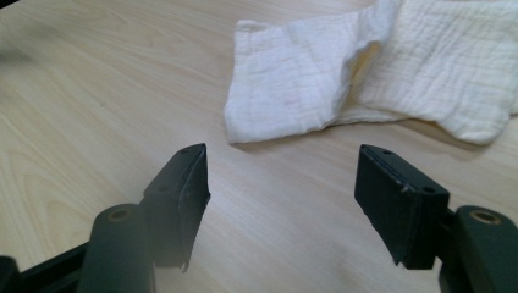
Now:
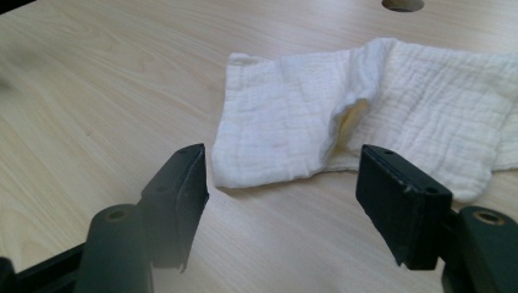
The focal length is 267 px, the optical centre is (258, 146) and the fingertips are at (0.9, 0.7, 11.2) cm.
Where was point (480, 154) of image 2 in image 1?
[497, 97]
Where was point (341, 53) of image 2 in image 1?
[349, 15]
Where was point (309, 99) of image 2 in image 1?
[319, 59]
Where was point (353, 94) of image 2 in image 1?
[364, 41]
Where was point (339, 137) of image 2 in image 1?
[351, 86]
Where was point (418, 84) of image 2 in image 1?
[430, 37]
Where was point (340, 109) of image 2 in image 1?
[352, 54]
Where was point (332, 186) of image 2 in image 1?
[346, 137]
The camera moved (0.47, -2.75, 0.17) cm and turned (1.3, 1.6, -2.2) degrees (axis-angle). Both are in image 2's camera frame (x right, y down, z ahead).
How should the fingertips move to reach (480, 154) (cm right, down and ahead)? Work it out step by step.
Match in image 1: (497, 97)
Lens distortion: small
Without the rotation = (497, 97) rotated by (-1.3, -1.6, 2.2) degrees = (485, 113)
Disparity in y = 113 - 154 = -41 px
Pixels from centre = 113 - 146 = -33 px
Depth = (focal length * move down - pixels from centre * move ahead) / disparity = (267 * (-2.75) - (-33) * 0.17) / (-41) = (-734.25 - (-5.61)) / (-41) = -728.64 / (-41) = 17.8 cm
Right of the camera: about 15.0 cm
Down from the camera: about 0.6 cm
From the fingertips = (right, down, depth) - fingertips = (15.0, 0.6, 17.8) - (0.9, 0.7, 11.2) = (14.1, -0.1, 6.6) cm
If I closed now, would that point be between the fingertips? no
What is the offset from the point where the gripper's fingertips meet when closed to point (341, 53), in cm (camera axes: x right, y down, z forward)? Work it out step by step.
Match in image 1: (349, 15)
Lens distortion: small
Without the rotation = (349, 15) rotated by (-1.3, -1.6, 2.2) degrees = (345, 27)
Disparity in y = 27 - 53 = -26 px
Pixels from centre = 27 - 146 = -119 px
Depth = (focal length * move down - pixels from centre * move ahead) / disparity = (267 * (-2.75) - (-119) * 0.17) / (-26) = (-734.25 - (-20.23)) / (-26) = -714.02 / (-26) = 27.5 cm
Right of the camera = (x - centre x) * depth / focal length = (341 - 258) * 27.5 / 267 = 8.5 cm
Down from the camera = (y - centre y) * depth / focal length = (53 - 146) * 27.5 / 267 = -9.6 cm
From the fingertips = (right, down, depth) - fingertips = (8.5, -9.6, 27.5) - (0.9, 0.7, 11.2) = (7.6, -10.3, 16.3) cm
If I closed now, would that point be between the fingertips? no
